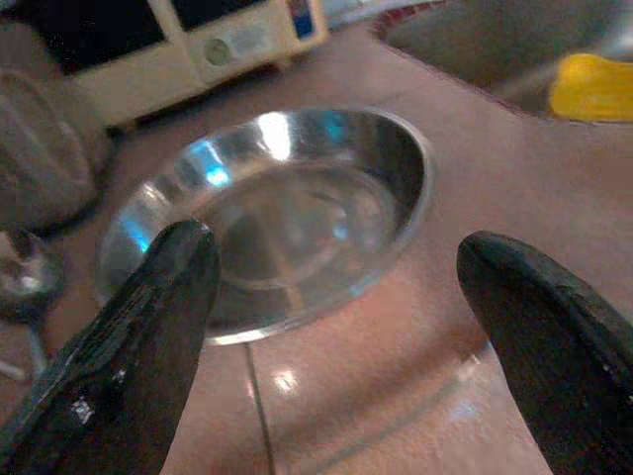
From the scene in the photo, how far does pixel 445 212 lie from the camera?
0.639 ft

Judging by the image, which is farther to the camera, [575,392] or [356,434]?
[356,434]

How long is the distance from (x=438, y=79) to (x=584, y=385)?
28.6 cm

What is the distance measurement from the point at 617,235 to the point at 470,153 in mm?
87

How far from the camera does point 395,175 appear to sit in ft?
0.692

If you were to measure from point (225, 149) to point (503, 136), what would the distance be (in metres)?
0.166

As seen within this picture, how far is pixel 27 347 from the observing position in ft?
0.628

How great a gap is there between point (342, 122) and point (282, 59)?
18.5cm

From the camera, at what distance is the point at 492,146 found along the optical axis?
0.738ft

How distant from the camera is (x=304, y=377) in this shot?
151mm

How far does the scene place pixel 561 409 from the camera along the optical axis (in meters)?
0.065

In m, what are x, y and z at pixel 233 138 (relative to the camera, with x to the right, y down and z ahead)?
(-0.053, -0.062, 0.249)

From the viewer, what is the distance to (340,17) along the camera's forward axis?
0.445 m

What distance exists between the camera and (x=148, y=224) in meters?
0.214

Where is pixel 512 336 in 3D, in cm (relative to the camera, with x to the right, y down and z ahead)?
(3.8, 2.0, 7.8)

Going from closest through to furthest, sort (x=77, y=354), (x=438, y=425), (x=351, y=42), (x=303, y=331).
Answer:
(x=77, y=354), (x=438, y=425), (x=303, y=331), (x=351, y=42)

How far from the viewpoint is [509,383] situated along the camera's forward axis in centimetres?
8.0

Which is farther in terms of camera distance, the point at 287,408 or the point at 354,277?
the point at 354,277

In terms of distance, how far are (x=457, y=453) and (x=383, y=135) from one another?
15.2 centimetres

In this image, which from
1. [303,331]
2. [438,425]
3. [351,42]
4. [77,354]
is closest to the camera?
[77,354]

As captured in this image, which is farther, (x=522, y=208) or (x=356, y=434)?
(x=522, y=208)

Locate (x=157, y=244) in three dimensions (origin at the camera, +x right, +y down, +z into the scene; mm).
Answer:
(-35, 2, 87)

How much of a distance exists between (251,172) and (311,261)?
0.091 m
